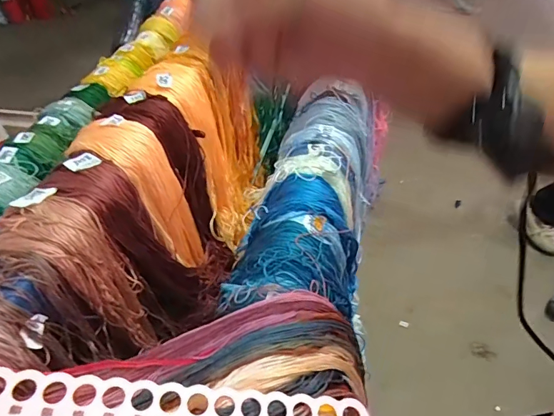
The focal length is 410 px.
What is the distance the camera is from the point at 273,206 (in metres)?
0.40

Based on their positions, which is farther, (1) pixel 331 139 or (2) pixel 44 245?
(1) pixel 331 139

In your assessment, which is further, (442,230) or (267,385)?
(442,230)

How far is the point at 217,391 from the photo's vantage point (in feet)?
0.81

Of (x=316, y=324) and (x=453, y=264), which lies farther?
(x=453, y=264)

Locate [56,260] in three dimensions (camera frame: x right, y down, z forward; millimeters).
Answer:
(-159, 38, 295)

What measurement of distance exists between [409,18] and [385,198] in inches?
64.38

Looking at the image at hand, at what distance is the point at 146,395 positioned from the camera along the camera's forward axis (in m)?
0.24

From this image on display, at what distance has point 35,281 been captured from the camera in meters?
0.28

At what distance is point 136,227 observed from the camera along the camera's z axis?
14.64 inches

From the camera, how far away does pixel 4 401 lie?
218 millimetres

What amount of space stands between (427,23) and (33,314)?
308 millimetres

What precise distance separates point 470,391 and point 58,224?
51.53 inches

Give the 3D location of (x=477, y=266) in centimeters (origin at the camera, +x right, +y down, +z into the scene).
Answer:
(71.4, 20.9, 145.9)

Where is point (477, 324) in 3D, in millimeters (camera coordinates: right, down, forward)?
(672, 388, 1372)

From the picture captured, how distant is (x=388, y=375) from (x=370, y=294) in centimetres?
27.3

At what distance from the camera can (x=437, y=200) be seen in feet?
5.83

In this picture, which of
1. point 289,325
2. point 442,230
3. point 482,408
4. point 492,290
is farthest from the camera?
point 442,230

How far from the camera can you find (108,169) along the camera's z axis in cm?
35.3

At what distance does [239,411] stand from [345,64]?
0.21 metres

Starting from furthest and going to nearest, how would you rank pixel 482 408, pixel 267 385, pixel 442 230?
pixel 442 230, pixel 482 408, pixel 267 385

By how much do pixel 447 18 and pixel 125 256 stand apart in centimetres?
31.0

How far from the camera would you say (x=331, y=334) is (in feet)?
0.98
